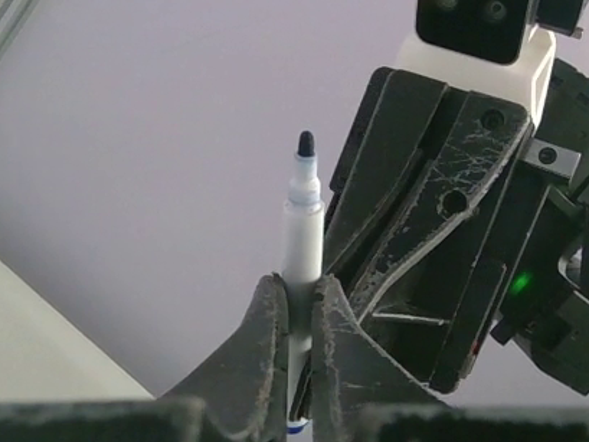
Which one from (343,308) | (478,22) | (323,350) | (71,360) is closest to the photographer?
(323,350)

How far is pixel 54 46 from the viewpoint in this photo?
2.620ft

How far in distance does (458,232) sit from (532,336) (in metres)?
0.118

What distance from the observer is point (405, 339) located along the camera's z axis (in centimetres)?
21.1

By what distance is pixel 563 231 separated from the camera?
296 mm

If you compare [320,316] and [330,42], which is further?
[330,42]

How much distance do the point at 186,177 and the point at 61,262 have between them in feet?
0.690

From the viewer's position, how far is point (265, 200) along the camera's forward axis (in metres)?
0.776

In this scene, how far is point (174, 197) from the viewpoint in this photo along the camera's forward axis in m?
0.796

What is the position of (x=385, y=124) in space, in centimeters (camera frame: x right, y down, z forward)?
(3.1, -3.3, 20.8)

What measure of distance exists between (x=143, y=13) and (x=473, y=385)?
615 mm

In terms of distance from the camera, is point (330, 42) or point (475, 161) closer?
point (475, 161)

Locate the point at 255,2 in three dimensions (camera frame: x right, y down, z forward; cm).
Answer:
(-4.7, -26.5, 75.0)

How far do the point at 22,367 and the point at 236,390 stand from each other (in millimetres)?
643

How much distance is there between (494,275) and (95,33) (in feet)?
2.317

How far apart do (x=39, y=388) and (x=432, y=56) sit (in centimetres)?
56.7

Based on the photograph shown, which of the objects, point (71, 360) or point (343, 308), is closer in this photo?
point (343, 308)

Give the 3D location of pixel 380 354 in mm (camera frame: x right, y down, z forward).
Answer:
(14, 21, 97)

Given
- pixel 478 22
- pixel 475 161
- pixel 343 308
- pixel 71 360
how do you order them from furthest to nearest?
pixel 71 360 → pixel 478 22 → pixel 475 161 → pixel 343 308

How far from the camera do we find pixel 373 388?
0.274 ft

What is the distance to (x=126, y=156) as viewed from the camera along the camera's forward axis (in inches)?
31.50

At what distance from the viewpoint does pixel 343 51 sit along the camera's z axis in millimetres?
741

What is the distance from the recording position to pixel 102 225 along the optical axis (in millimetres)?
816
